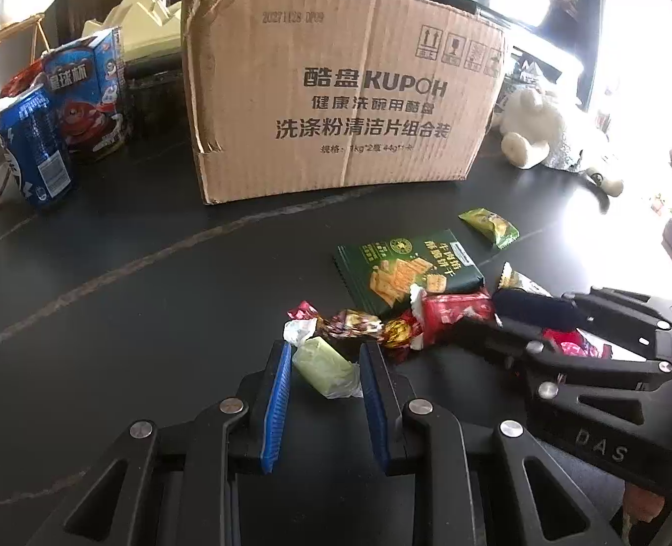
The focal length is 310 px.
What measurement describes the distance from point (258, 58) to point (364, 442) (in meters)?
0.196

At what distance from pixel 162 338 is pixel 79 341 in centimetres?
5.7

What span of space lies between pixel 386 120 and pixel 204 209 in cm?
14.2

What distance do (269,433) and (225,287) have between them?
0.108 m

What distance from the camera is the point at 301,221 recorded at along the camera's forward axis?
0.667ft

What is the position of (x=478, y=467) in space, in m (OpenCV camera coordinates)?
(0.038, 0.051, 0.062)

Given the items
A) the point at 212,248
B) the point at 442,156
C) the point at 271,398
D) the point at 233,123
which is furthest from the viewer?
the point at 442,156

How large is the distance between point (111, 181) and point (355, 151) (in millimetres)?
216

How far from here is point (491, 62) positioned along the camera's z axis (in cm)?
16.2

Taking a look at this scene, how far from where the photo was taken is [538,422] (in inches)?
2.62

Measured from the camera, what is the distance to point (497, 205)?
10.04 inches

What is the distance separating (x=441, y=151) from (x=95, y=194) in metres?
0.299

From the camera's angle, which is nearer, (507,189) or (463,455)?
(463,455)

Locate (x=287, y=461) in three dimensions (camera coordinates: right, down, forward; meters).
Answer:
(-0.020, 0.081, 0.111)

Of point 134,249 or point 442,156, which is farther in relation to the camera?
point 442,156

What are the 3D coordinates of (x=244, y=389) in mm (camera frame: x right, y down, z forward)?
(-29, 37, 90)

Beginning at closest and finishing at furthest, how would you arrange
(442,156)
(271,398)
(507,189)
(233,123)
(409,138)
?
(271,398) < (233,123) < (409,138) < (442,156) < (507,189)

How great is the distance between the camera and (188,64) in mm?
117

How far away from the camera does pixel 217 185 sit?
183mm

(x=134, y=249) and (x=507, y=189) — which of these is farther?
(x=507, y=189)

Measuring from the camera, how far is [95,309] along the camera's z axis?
0.139m

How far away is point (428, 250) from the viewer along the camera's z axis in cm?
18.5

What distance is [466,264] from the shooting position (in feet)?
0.594
